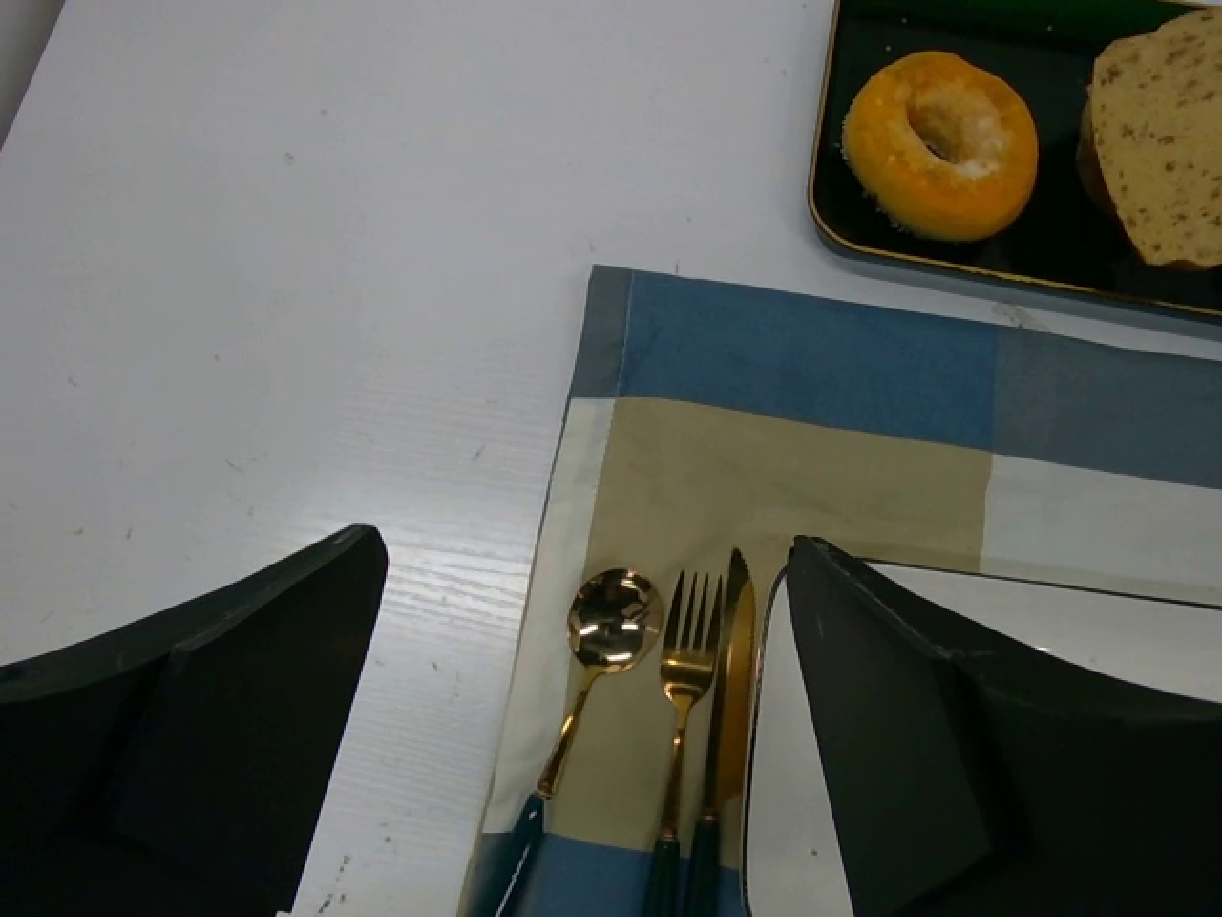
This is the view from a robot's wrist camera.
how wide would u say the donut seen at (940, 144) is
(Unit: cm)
9.8 centimetres.
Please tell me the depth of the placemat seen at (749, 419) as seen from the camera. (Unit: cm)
34.7 centimetres.
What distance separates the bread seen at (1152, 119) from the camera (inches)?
13.5 inches.
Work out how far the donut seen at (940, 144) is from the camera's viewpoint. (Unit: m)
0.369 metres.
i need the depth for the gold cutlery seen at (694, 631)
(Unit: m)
0.330 metres.
